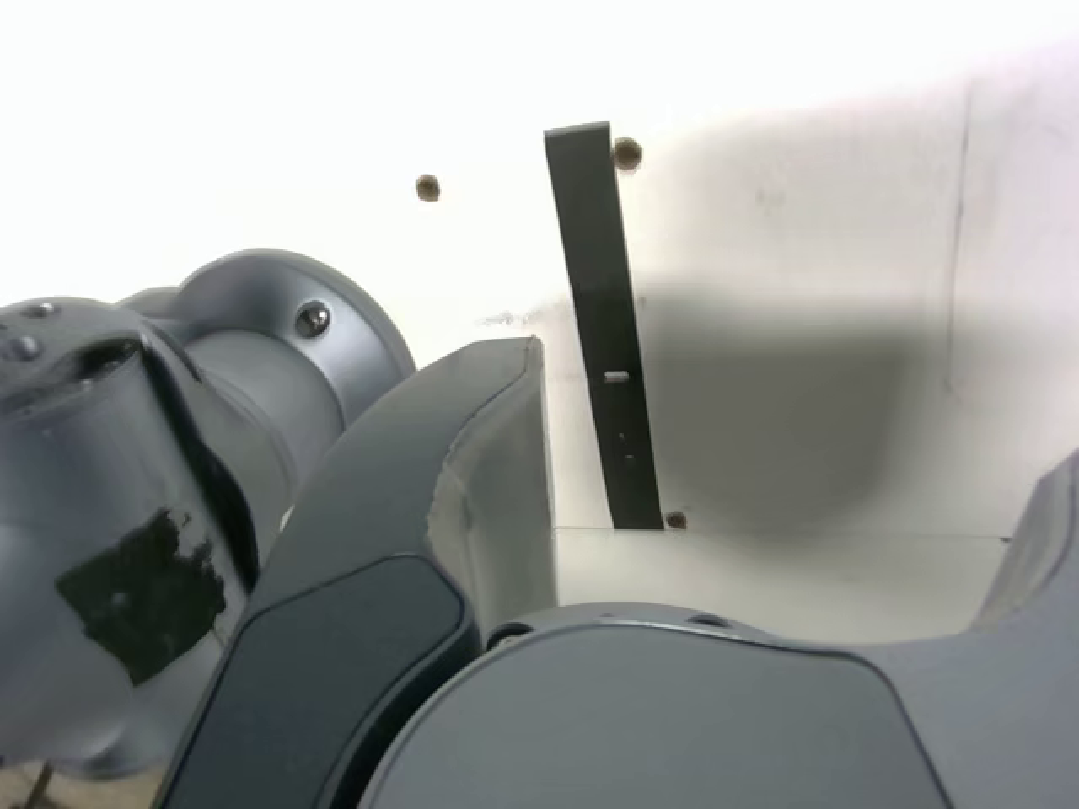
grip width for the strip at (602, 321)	2 cm
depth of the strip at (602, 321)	22 cm
